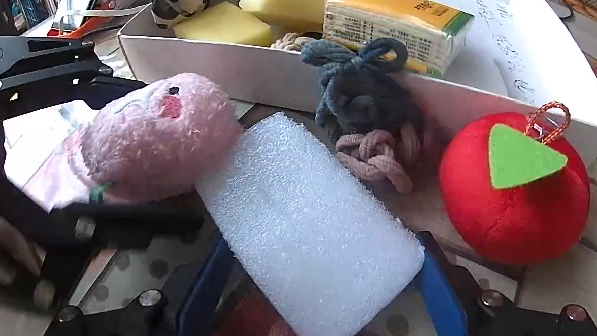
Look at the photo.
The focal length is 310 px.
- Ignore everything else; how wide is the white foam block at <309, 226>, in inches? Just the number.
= 2.0
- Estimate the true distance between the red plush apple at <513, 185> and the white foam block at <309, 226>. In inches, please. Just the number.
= 2.6
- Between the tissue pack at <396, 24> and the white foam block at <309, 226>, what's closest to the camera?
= white foam block
